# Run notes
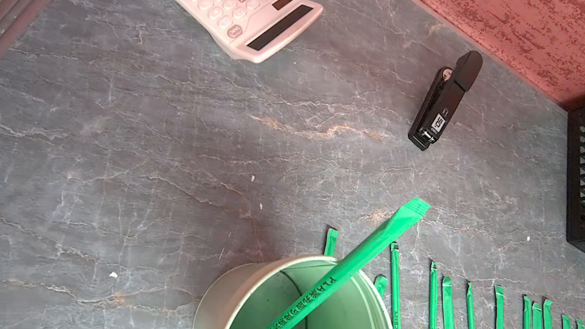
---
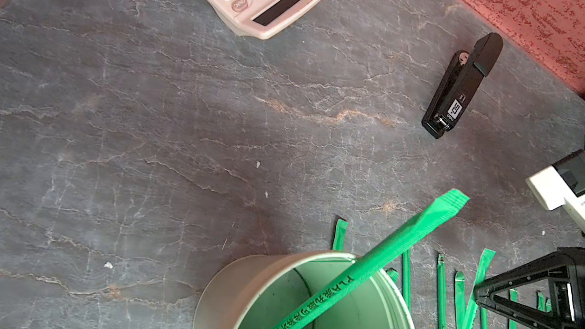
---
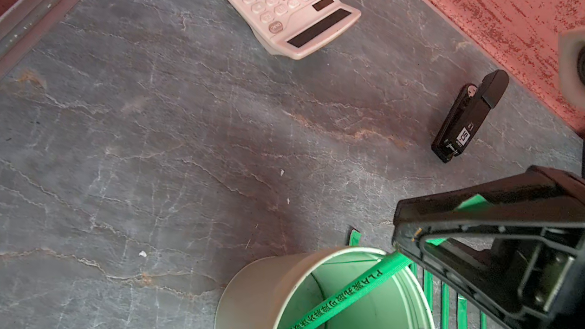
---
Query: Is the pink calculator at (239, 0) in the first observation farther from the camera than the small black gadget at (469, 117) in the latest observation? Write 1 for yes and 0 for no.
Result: 0
